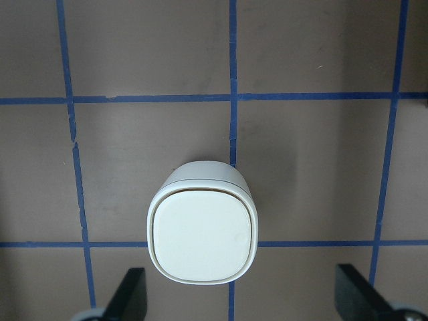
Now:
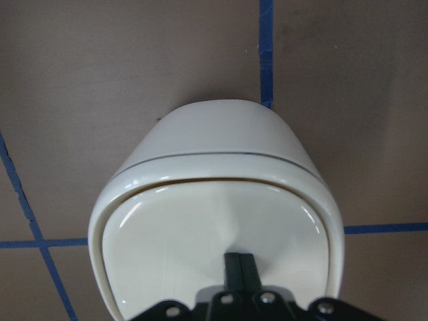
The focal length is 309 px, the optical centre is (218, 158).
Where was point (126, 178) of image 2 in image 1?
[170, 188]
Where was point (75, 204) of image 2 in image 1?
[114, 218]
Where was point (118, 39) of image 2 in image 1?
[158, 127]
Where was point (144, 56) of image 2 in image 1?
[170, 136]
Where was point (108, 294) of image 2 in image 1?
[151, 244]
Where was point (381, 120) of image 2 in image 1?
[293, 178]
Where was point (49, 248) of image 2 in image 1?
[90, 248]
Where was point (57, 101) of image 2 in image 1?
[118, 155]
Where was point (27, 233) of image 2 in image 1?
[78, 236]
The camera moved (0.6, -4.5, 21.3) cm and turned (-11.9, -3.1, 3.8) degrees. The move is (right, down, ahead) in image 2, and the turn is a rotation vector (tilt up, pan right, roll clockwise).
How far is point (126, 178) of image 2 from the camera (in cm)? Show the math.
In image 1: (170, 188)
Lens distortion: small
With the camera's turn undone = (170, 188) rotated by (11.9, 3.1, -3.8) degrees = (187, 126)
Disparity in x = 187 − 126 = 61 px
Pixels from centre = 187 − 218 = -31 px
Depth = (focal length × move right − pixels from centre × move ahead) ÷ disparity = (309 × 0.6 − (-31) × 21.3) ÷ 61 = (185.4 − (-660.3)) ÷ 61 = 845.7 ÷ 61 = 13.9 cm
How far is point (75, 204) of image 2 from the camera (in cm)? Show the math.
In image 1: (114, 218)
Lens distortion: small
With the camera's turn undone = (114, 218) rotated by (11.9, 3.1, -3.8) degrees = (136, 159)
Disparity in x = 136 − 75 = 61 px
Pixels from centre = 136 − 218 = -82 px
Depth = (focal length × move right − pixels from centre × move ahead) ÷ disparity = (309 × 0.6 − (-82) × 21.3) ÷ 61 = (185.4 − (-1746.6)) ÷ 61 = 1932 ÷ 61 = 31.7 cm
